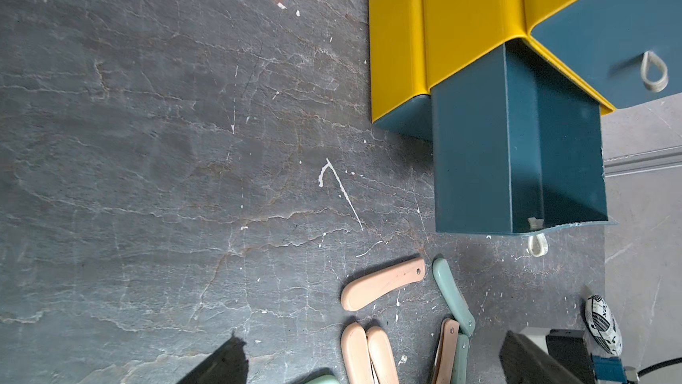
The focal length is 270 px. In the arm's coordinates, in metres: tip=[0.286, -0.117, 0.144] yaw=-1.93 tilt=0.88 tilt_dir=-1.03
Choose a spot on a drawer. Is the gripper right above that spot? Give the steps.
Drawer: at (675, 15)
Where the gripper would land: (269, 304)
Gap right in the image ≈ 0.134 m
Gap up in the image ≈ 0.146 m
Image right, in the arm's axes = (cos(yaw), sin(yaw)) = (cos(-1.93), sin(-1.93)) = (-0.352, -0.936)
Image up, in the arm's axes = (-sin(yaw), cos(yaw)) = (0.936, -0.352)
Move = gap right × image right + gap up × image up = 0.134 × (-0.352, -0.936) + 0.146 × (0.936, -0.352) = (0.089, -0.177) m
New position = tip + move = (0.286, -0.117) + (0.089, -0.177) = (0.375, -0.294) m
Distance to move = √(0.089² + (-0.177)²) = 0.198 m
Lined up (within 0.02 m)? 0.198 ≥ 0.02, so no
